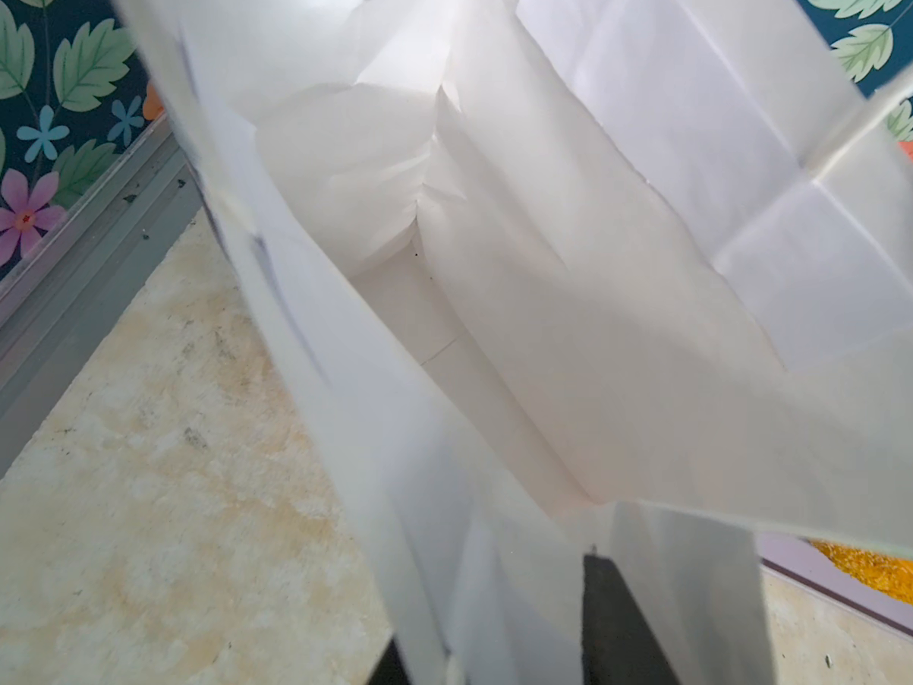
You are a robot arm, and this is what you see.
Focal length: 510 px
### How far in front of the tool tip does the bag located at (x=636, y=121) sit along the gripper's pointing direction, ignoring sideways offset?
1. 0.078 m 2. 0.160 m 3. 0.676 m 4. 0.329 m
1. 0.078 m

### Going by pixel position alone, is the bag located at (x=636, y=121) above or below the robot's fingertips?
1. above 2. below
1. above

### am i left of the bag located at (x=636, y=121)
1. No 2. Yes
2. Yes

